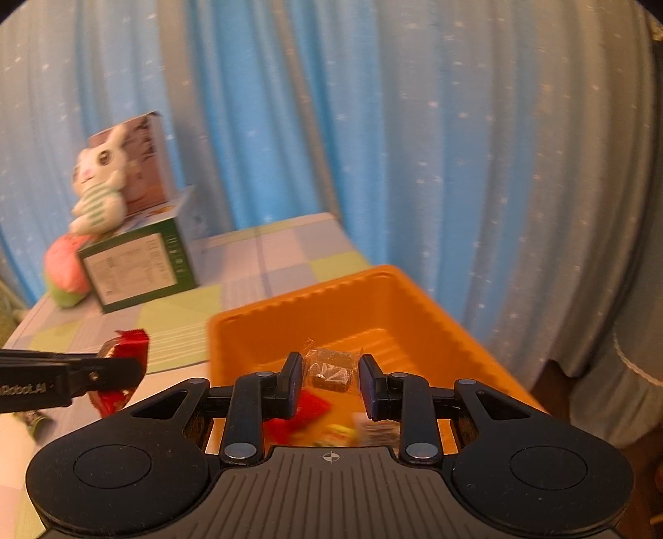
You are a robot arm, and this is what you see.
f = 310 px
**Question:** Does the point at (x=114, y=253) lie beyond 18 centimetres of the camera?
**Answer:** yes

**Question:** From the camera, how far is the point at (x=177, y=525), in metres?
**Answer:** 0.034 metres

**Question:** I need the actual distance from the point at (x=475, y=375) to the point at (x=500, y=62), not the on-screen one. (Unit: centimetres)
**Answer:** 73.9 centimetres

